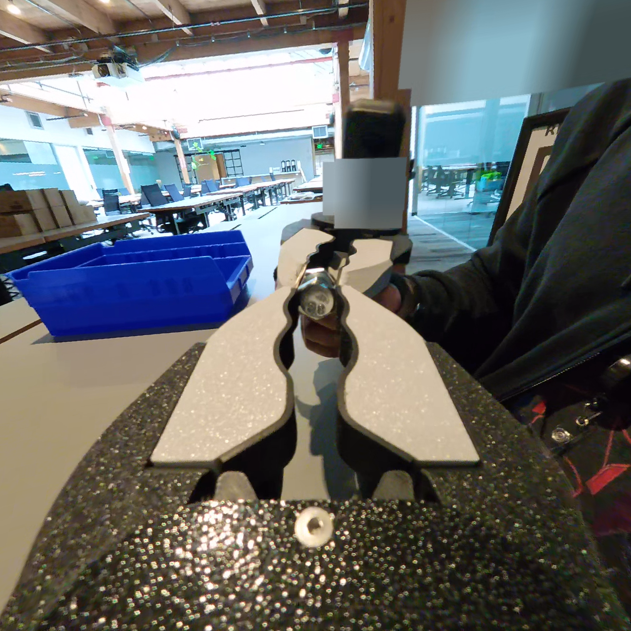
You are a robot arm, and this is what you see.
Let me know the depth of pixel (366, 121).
222 millimeters
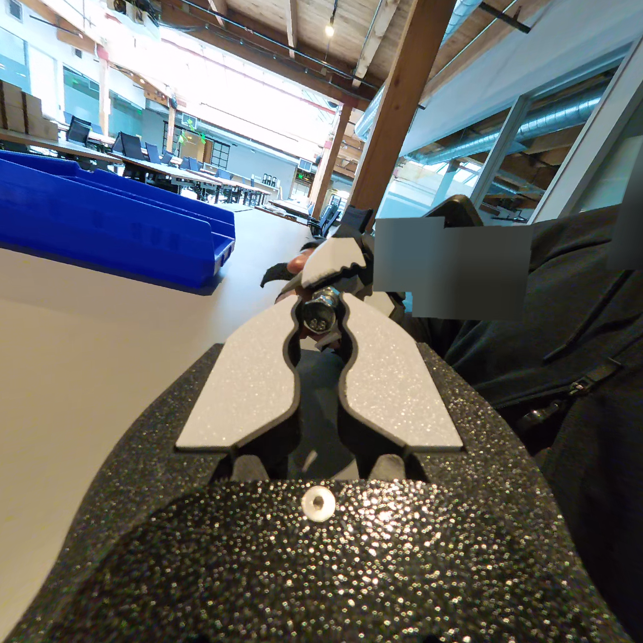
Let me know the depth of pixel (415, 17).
1268 millimeters
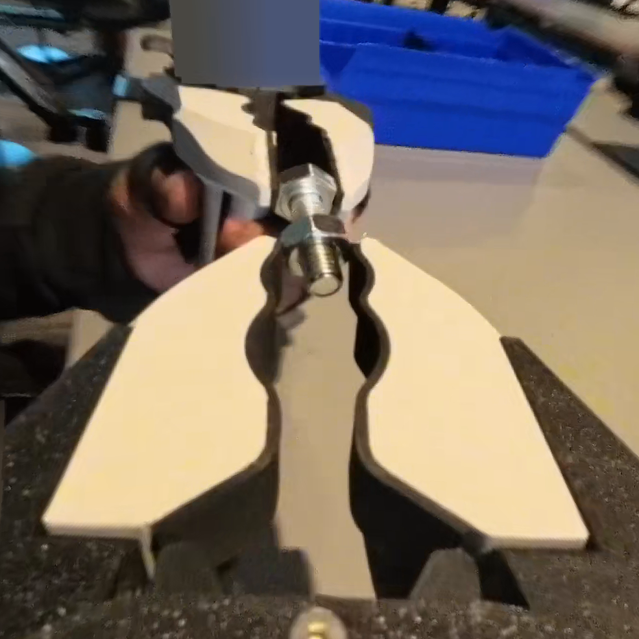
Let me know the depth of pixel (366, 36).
652 millimeters
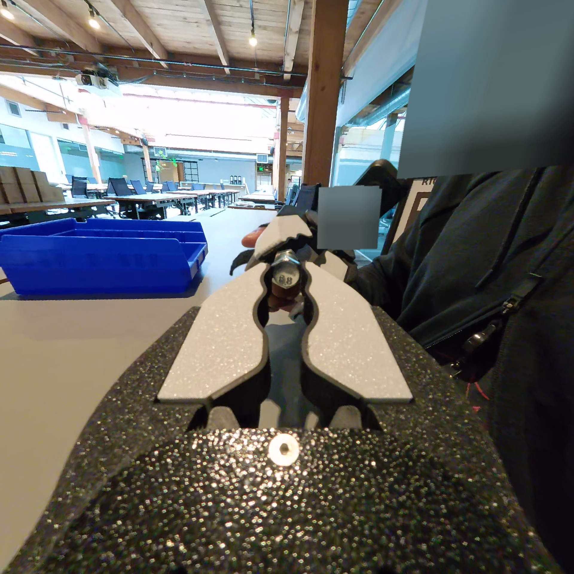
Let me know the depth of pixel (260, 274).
116 millimeters
